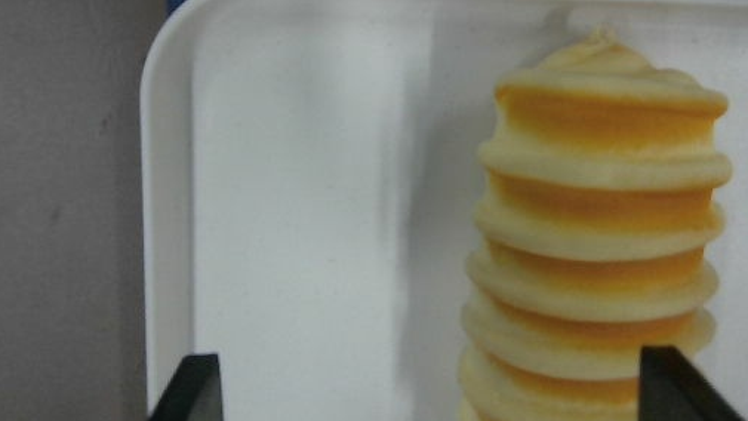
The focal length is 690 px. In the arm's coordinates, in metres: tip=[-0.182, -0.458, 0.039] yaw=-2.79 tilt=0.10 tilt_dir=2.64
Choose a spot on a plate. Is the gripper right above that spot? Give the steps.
Plate: pixel (317, 110)
Where the gripper would land: (404, 282)
Error right in the image ≈ -0.023 m
Error up in the image ≈ 0.053 m
Image right, in the arm's axes = (cos(yaw), sin(yaw)) = (cos(-2.79), sin(-2.79)) = (-0.939, -0.344)
Image up, in the arm's axes = (-sin(yaw), cos(yaw)) = (0.344, -0.939)
Move = error right × image right + error up × image up = -0.023 × (-0.939, -0.344) + 0.053 × (0.344, -0.939) = (0.040, -0.042) m
Goal = tip + move = (-0.182, -0.458) + (0.040, -0.042) = (-0.142, -0.500) m
Length of the move = √(0.040² + (-0.042)²) = 0.058 m
Lined up (within 0.02 m)? 0.058 ≥ 0.02, so no
